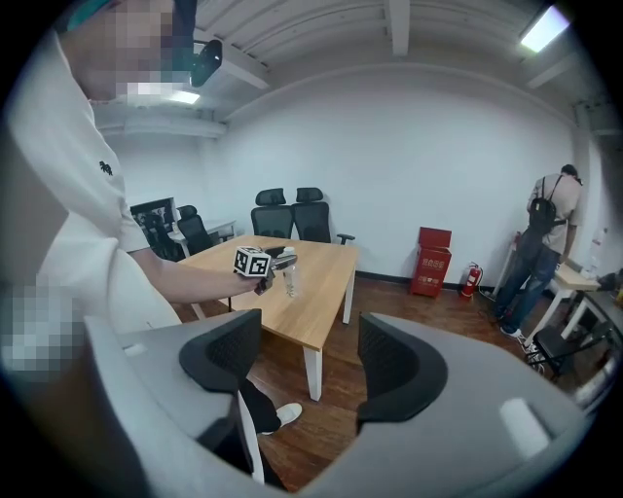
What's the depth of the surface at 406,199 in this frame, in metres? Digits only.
1.260
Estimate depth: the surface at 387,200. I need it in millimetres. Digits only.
1335
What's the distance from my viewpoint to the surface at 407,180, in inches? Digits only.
46.9
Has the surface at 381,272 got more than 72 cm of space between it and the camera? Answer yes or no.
yes
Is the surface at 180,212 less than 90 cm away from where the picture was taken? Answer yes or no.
no
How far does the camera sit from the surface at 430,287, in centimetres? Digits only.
127.1
